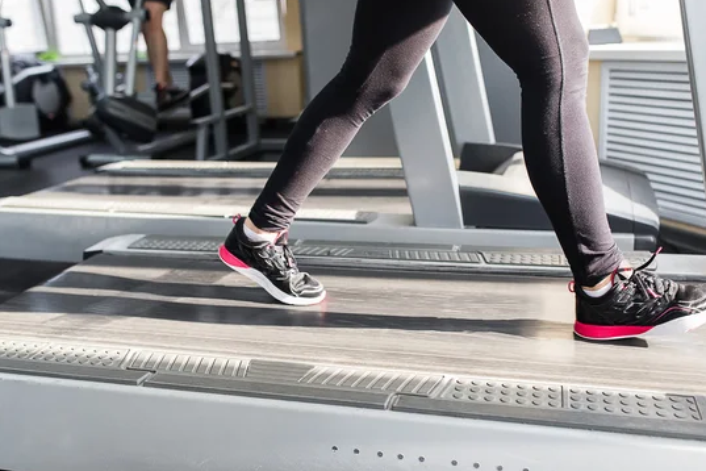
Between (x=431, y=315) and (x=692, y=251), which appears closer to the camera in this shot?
(x=431, y=315)

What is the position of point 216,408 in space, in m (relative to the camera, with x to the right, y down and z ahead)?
(-0.20, 0.25, 1.09)

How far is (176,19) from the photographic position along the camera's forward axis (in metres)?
6.58

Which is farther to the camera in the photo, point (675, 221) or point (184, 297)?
point (675, 221)

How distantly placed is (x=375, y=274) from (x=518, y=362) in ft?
1.82

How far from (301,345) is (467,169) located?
5.10 ft

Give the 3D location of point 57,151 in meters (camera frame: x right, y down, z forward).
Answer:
(-2.01, -0.57, 5.08)

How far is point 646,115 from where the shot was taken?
2.70m

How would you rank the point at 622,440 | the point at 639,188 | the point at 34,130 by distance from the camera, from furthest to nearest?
the point at 34,130 > the point at 639,188 > the point at 622,440

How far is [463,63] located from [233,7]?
394 centimetres

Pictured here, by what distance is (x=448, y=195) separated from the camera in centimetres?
193

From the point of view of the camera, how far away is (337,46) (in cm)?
298

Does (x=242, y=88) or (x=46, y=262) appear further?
(x=242, y=88)

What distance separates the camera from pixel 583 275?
118cm

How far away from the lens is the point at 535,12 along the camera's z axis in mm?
1041

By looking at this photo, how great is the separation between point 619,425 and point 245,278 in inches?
37.3

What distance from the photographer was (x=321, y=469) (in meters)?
1.06

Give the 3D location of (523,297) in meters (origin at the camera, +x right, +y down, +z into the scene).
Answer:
(0.34, 0.12, 1.48)

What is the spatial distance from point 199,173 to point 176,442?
1.91 metres

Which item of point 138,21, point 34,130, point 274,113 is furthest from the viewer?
point 274,113

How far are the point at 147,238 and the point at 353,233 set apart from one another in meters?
0.55

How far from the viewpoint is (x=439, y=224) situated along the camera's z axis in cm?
196

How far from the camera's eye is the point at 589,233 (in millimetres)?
1137
